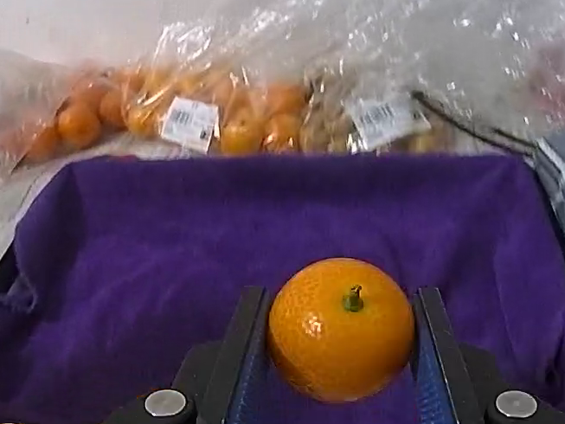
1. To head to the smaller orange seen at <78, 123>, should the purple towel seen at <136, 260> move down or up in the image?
Up
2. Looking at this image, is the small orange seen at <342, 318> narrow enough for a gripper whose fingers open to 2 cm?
No
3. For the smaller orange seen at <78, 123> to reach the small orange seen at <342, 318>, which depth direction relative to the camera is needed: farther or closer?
Closer
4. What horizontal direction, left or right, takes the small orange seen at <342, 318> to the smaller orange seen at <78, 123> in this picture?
Left
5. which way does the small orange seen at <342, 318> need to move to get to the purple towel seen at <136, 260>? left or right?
Left
